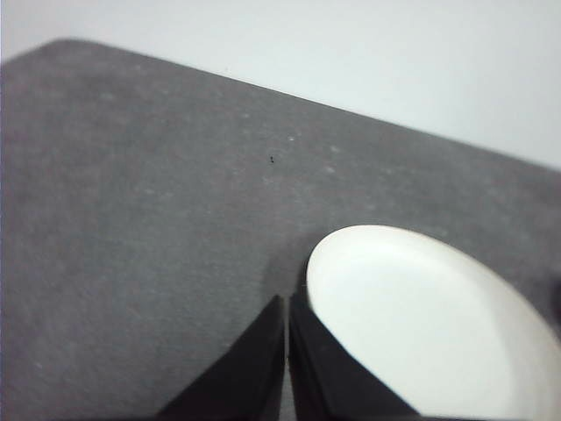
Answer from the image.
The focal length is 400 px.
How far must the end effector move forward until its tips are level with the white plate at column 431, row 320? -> 163 millimeters.
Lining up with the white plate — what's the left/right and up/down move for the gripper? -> Right 114 millimeters, down 122 millimeters.
